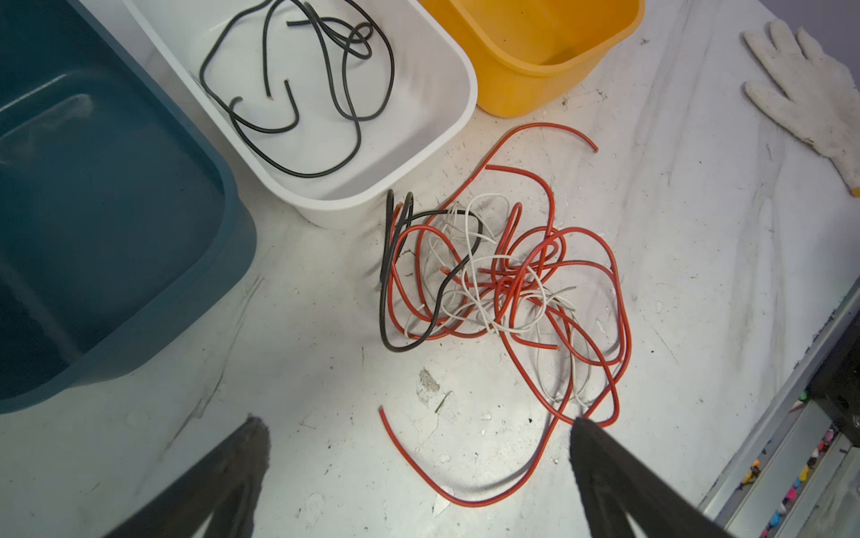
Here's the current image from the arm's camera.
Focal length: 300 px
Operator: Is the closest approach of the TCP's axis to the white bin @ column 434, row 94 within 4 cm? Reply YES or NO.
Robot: NO
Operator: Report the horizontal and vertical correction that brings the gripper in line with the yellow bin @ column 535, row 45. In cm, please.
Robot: 12 cm to the right; 14 cm up
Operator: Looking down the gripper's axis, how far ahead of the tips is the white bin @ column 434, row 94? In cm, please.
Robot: 22 cm
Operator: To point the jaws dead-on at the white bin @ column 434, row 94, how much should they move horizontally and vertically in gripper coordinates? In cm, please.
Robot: 1 cm to the right; 9 cm up
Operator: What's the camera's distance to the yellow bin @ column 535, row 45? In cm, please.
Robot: 31 cm
